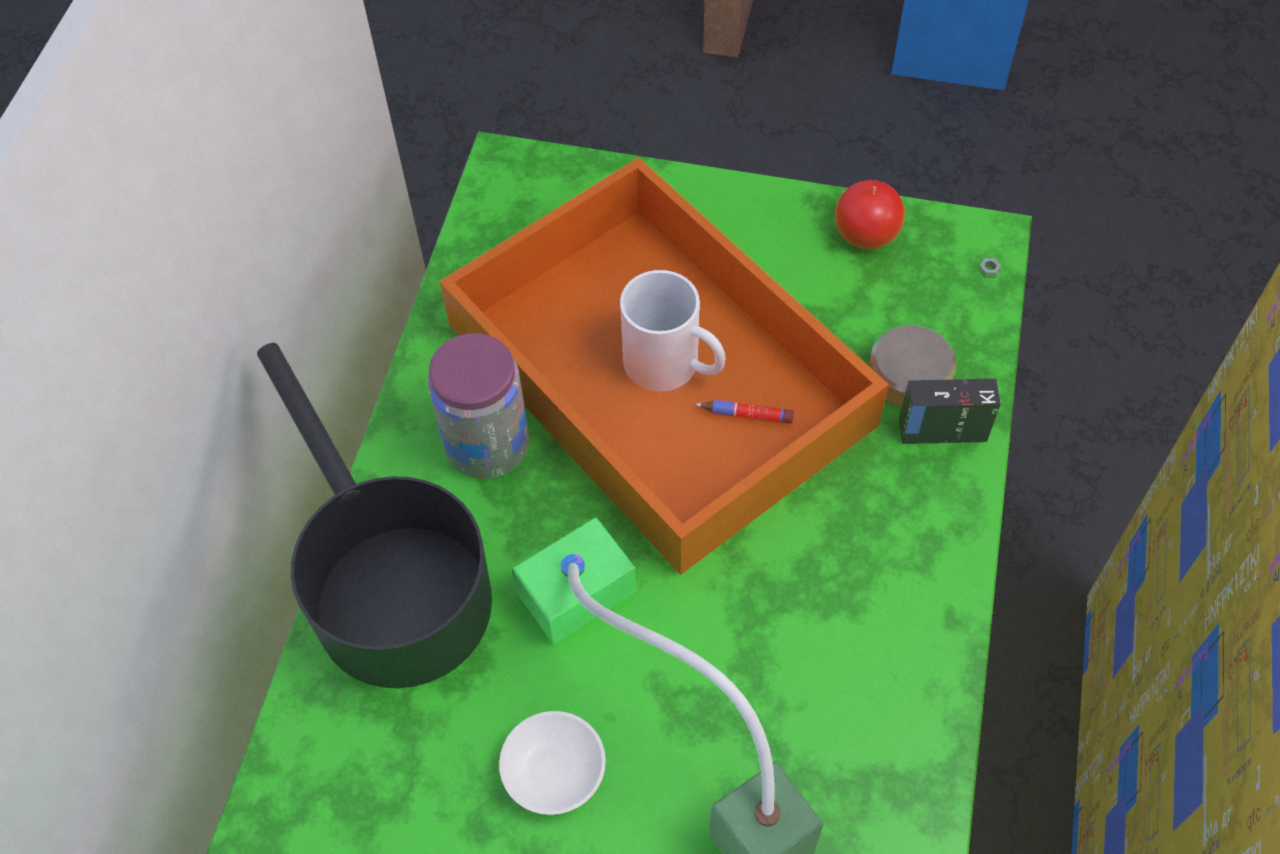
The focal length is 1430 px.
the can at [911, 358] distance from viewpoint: 1.4m.
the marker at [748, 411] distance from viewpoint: 1.4m.
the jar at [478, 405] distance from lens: 1.3m.
